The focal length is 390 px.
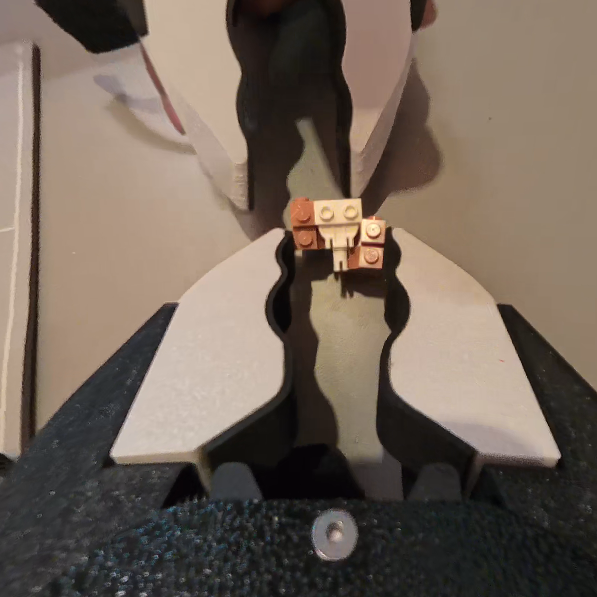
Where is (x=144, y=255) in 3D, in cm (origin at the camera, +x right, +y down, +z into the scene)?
(-6.1, -1.8, 16.4)

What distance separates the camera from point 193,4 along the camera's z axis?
10.4 centimetres

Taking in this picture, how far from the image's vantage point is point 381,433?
0.254 feet

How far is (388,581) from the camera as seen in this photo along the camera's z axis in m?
0.047

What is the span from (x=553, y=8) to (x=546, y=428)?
0.703ft

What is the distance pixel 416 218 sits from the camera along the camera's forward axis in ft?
0.513

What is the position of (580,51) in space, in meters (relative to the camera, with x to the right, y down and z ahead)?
(0.134, -0.118, 0.164)

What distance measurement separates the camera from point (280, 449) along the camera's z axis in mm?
79

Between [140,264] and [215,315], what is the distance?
0.086 meters

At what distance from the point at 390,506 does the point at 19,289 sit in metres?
0.163

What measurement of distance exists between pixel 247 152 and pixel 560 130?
0.140 metres

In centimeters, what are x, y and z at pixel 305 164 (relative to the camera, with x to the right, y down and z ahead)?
(0.3, -5.9, 16.6)

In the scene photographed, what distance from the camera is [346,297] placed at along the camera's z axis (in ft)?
0.501

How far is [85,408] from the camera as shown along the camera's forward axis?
0.245 ft

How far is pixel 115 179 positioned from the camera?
0.567 ft

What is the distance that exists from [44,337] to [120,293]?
0.102 feet

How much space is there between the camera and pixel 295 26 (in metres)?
0.182

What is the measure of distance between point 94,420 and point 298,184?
120 millimetres
